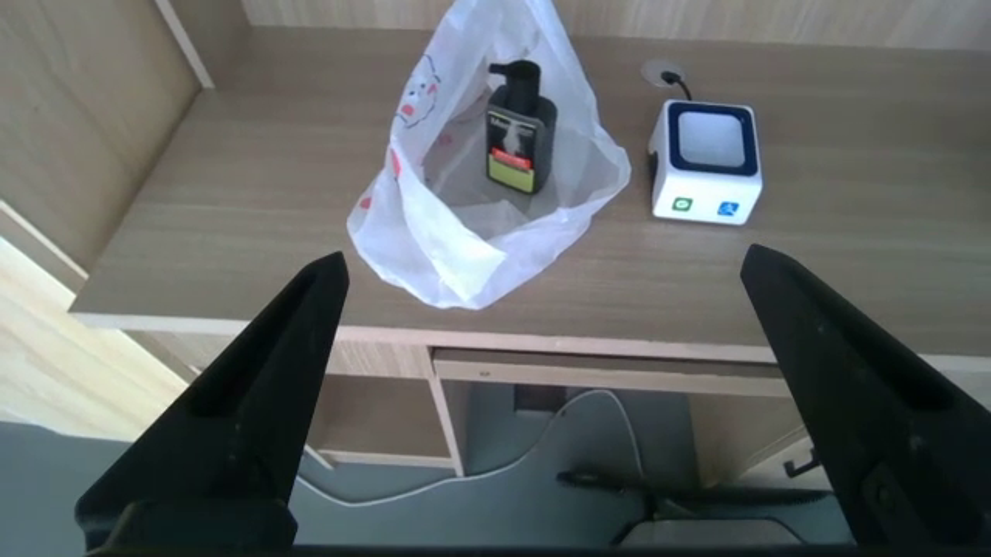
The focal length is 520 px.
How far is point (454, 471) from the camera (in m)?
1.075
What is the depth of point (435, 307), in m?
0.446
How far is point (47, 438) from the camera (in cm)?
113.5
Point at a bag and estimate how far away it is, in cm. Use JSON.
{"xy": [456, 237], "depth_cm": 40.3}
